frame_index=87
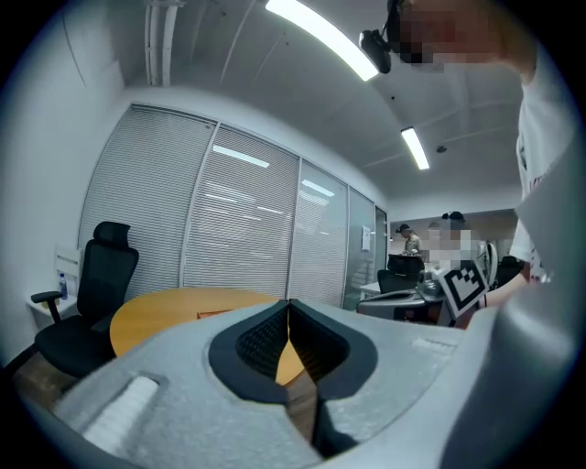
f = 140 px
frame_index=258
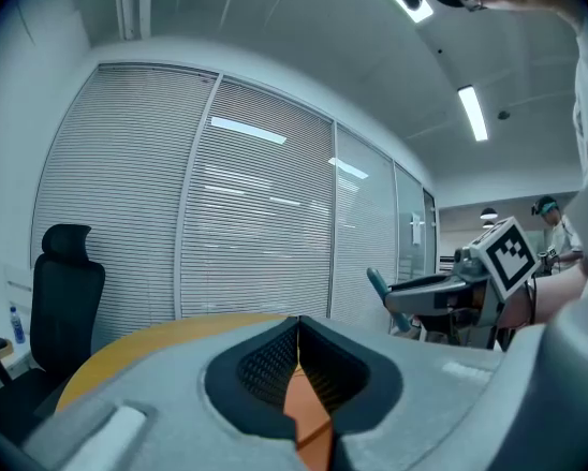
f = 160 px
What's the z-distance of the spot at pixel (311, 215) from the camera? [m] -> 1.22 metres
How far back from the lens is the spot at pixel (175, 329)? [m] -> 0.54 metres
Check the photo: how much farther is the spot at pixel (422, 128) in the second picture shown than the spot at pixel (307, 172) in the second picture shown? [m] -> 1.00 metres
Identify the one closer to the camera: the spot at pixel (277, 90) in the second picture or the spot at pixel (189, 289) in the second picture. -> The spot at pixel (189, 289) in the second picture
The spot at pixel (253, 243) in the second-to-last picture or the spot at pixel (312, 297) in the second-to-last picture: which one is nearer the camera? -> The spot at pixel (253, 243) in the second-to-last picture
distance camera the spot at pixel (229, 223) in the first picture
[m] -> 1.24 metres
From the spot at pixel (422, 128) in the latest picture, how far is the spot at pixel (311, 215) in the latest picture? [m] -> 3.12 metres
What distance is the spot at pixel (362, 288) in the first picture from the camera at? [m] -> 1.48 metres
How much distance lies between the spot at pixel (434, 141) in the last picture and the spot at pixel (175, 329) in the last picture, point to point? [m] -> 4.51 metres
